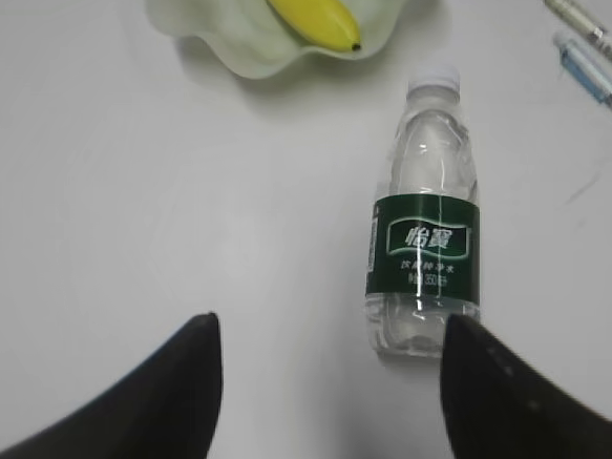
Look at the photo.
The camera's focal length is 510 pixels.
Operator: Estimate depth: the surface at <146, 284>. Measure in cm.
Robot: around 31.6 cm
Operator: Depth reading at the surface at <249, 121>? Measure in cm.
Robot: around 35.0 cm
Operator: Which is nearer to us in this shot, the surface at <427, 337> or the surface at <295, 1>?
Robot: the surface at <427, 337>
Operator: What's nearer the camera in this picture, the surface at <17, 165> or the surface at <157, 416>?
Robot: the surface at <157, 416>
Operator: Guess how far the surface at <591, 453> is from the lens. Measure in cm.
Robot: around 6.7 cm
